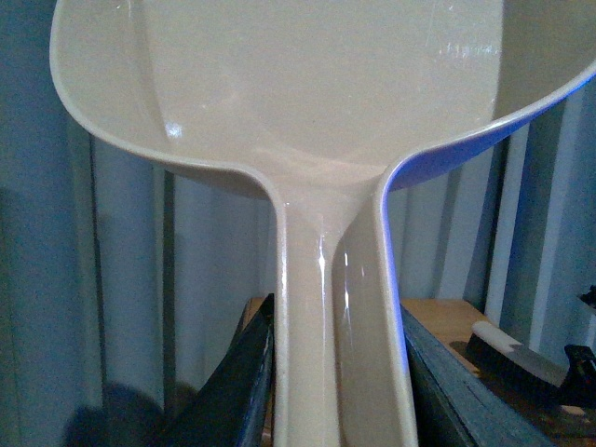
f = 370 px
- Compare the depth of the spot at (x=410, y=58) and the spot at (x=36, y=241). Which is farther?
- the spot at (x=36, y=241)
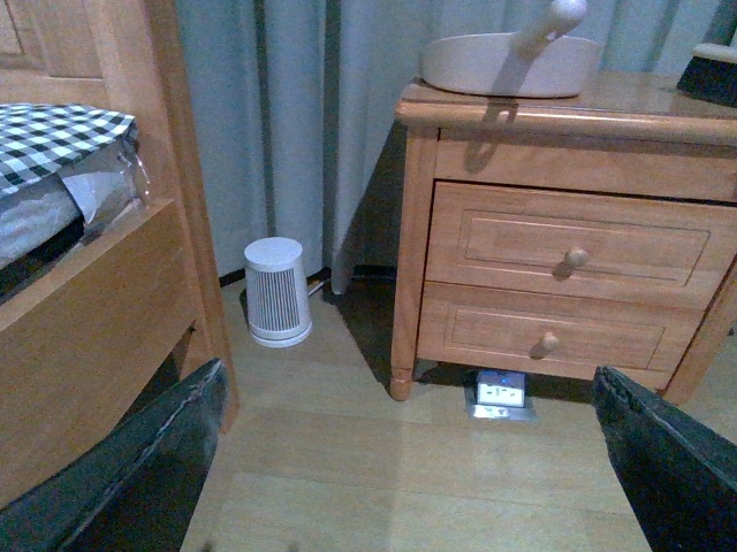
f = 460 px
- Compare the depth of the spot at (x=469, y=389) and the spot at (x=670, y=231). Which is farther?
- the spot at (x=469, y=389)
